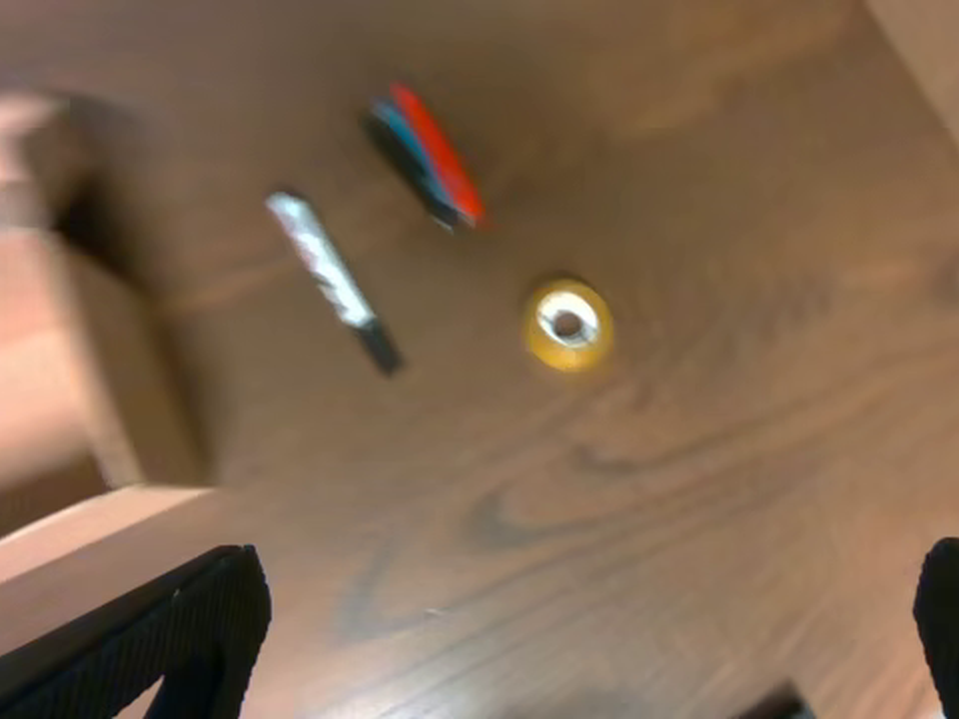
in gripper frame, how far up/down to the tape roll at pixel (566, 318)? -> Down: 87 millimetres.
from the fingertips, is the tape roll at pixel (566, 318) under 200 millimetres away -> No.
